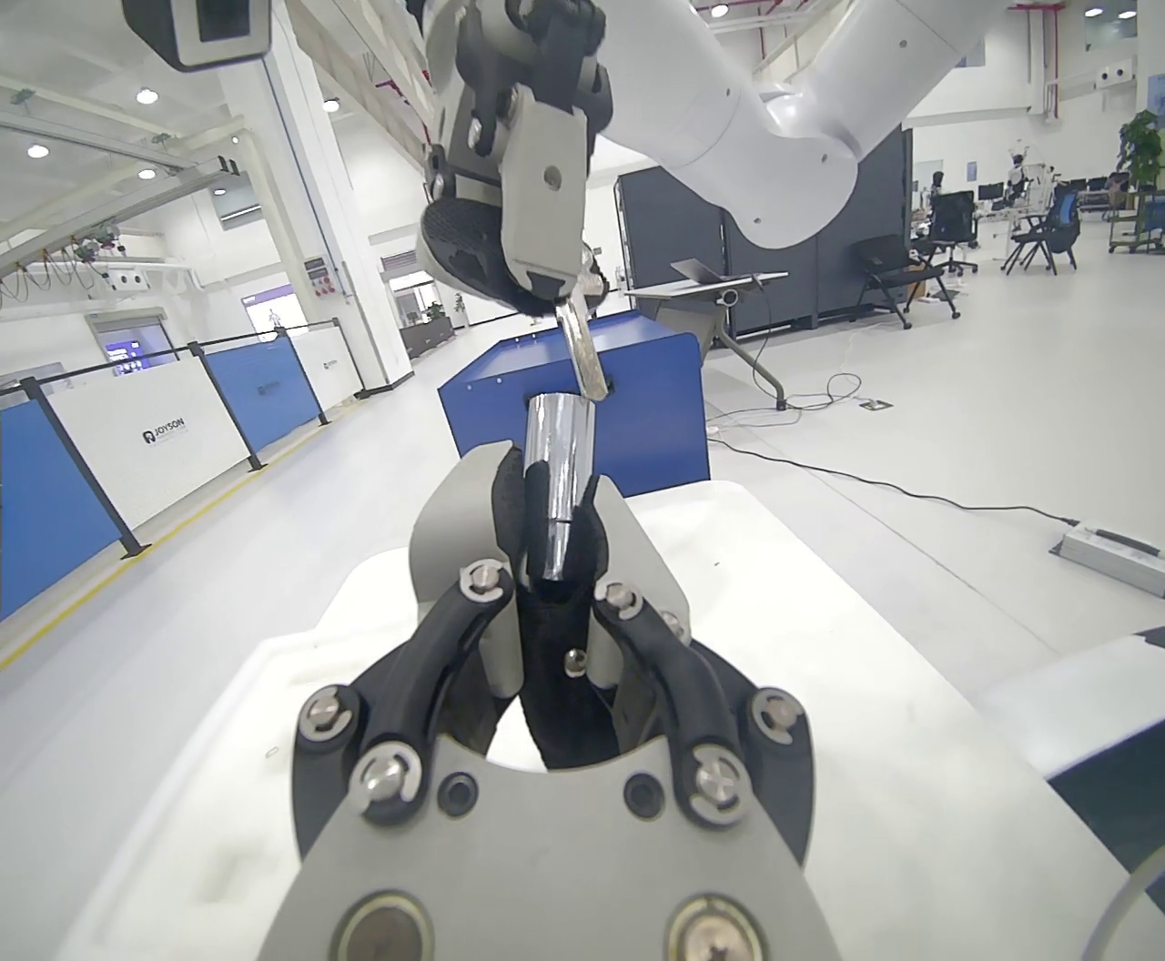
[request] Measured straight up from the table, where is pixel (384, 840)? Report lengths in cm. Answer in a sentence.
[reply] It's 23.9 cm up.
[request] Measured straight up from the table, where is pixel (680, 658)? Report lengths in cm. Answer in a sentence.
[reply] Its height is 23.6 cm.
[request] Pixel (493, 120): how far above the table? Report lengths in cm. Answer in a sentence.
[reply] It's 34.8 cm up.
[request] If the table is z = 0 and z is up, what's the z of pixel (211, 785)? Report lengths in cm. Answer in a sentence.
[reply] It's 0.0 cm up.
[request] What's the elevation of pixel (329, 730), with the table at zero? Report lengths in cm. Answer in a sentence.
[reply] It's 24.1 cm up.
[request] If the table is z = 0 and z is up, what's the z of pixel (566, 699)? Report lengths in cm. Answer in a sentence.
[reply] It's 20.7 cm up.
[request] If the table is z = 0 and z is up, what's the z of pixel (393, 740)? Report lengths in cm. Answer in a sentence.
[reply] Its height is 24.1 cm.
